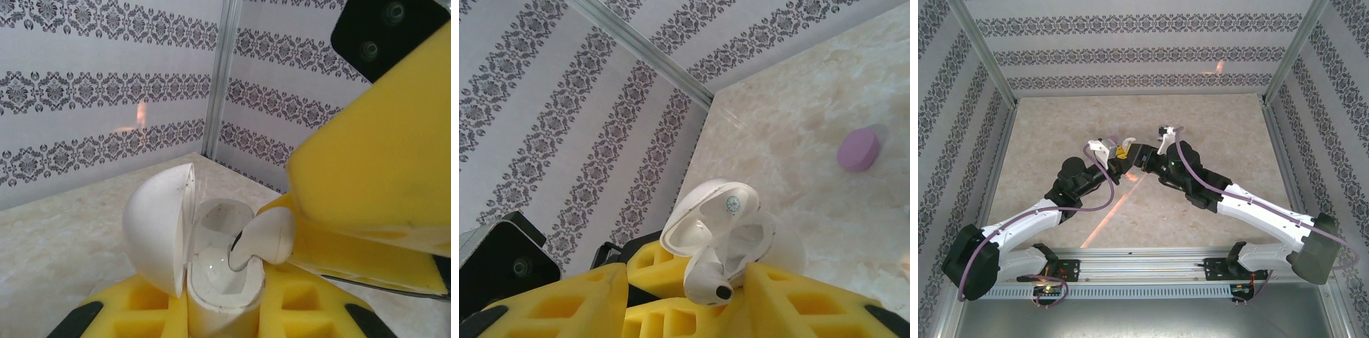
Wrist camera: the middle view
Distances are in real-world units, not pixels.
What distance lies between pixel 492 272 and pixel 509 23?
685 mm

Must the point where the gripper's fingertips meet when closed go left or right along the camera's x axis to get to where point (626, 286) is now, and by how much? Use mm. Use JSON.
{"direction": "left", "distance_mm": 20}

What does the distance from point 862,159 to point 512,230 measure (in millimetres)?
390

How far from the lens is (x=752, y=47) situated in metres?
0.65

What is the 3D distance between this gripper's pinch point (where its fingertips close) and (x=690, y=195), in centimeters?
3.1

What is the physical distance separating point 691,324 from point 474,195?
0.60 m

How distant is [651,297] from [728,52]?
675 mm

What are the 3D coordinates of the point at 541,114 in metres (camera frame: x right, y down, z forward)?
(-0.322, -0.131, 0.620)

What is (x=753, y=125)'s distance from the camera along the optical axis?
2.005ft

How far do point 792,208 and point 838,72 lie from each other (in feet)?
0.86

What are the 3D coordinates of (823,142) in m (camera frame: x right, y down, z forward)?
(0.224, -0.046, 0.446)

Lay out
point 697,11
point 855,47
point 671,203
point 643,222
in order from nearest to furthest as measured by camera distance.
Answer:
1. point 855,47
2. point 697,11
3. point 643,222
4. point 671,203

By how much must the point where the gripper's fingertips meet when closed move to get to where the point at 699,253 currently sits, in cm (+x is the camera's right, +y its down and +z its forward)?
(0.5, -0.3, 1.7)

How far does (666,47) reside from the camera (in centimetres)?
75.8

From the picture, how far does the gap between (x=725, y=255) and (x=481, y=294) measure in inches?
3.44

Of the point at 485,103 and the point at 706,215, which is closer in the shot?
the point at 706,215

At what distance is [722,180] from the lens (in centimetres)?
10.3

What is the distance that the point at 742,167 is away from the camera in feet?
1.89

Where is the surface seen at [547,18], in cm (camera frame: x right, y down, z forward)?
(-32.1, -36.0, 64.1)

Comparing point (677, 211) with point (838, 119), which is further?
point (838, 119)

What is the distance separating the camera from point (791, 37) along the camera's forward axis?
59.1 cm

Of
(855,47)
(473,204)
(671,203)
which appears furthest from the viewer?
(671,203)

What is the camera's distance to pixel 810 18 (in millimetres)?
538

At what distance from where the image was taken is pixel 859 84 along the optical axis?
0.44 m

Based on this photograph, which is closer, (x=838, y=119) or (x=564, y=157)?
(x=838, y=119)

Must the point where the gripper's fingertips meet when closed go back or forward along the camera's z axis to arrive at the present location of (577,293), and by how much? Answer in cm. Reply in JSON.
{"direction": "back", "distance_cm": 2.3}

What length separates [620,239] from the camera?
701 millimetres
